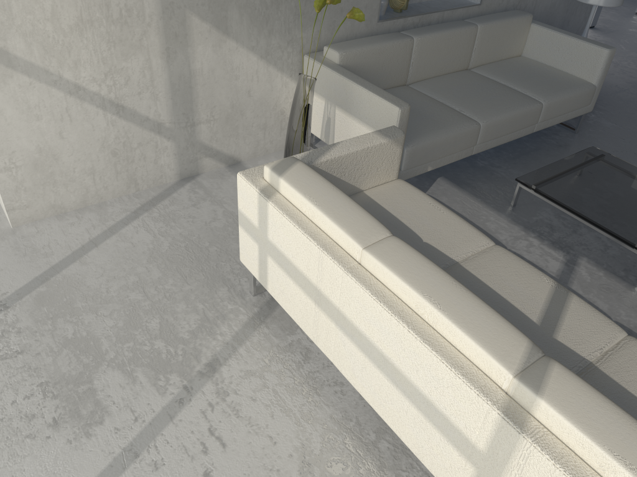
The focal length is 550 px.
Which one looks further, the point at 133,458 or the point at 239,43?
the point at 239,43

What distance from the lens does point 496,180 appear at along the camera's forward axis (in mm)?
3281

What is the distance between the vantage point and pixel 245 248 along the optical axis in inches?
87.9

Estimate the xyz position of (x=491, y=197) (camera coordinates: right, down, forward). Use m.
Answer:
(0.98, -0.23, 3.13)

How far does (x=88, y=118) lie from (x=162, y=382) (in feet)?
4.39

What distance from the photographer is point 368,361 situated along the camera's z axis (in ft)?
5.61

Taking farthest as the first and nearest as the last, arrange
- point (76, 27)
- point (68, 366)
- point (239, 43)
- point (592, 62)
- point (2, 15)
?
point (592, 62), point (239, 43), point (76, 27), point (2, 15), point (68, 366)

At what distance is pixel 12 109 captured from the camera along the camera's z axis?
237 cm

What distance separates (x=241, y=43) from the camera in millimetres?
2854

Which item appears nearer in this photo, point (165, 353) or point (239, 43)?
point (165, 353)

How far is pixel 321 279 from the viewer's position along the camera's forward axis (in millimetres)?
1790

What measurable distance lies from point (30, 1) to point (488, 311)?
210cm

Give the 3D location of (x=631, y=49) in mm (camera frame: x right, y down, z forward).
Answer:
(3057, -1846, 5394)

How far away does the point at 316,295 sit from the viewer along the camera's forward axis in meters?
1.85

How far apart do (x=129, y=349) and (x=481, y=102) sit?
2.36 m

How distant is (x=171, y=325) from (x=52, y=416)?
1.75 feet

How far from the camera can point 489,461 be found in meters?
1.38

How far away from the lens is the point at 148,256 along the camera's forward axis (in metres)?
2.55

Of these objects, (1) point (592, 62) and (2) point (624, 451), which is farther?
(1) point (592, 62)

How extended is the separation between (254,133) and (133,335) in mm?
1483

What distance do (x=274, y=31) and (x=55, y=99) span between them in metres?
1.16

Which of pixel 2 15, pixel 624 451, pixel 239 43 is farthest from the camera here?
pixel 239 43

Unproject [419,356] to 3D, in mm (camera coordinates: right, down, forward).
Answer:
(271, 316, 1478)
